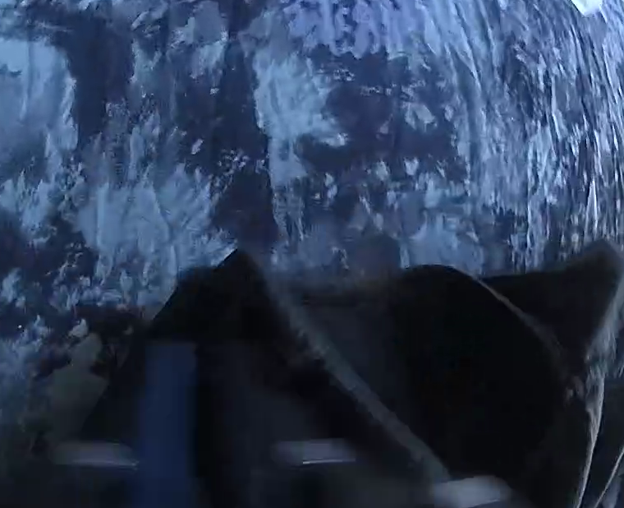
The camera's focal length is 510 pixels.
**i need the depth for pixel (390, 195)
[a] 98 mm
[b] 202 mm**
[b]

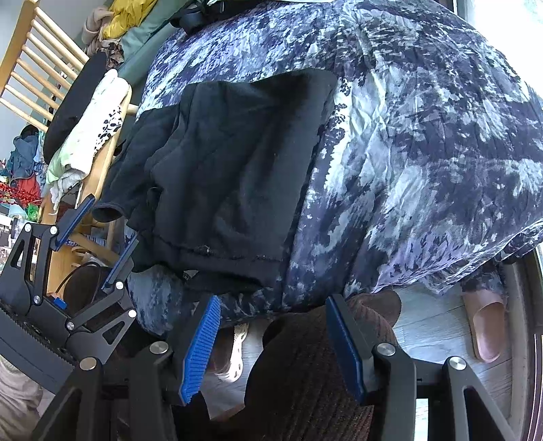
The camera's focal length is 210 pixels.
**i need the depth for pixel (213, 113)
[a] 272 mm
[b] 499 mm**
[a]

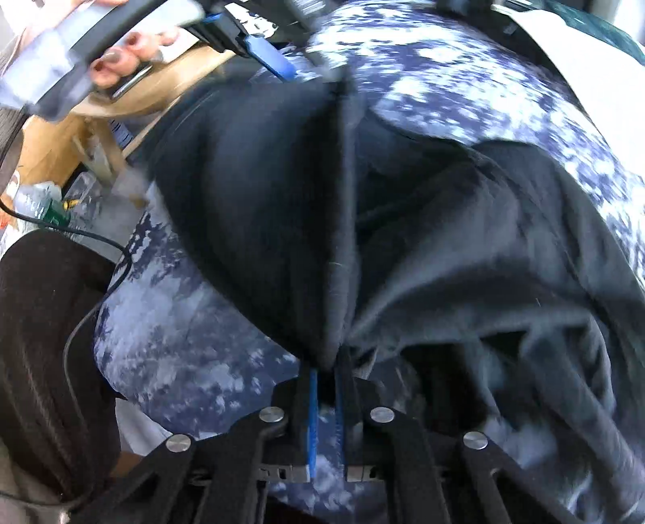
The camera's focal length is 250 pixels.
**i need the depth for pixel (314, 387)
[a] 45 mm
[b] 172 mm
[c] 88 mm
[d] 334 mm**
[c]

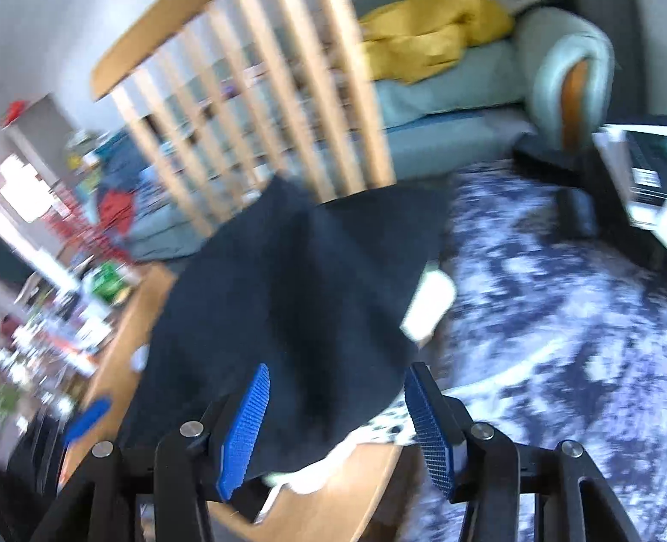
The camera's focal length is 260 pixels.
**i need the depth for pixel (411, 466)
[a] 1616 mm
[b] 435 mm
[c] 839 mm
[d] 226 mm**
[d]

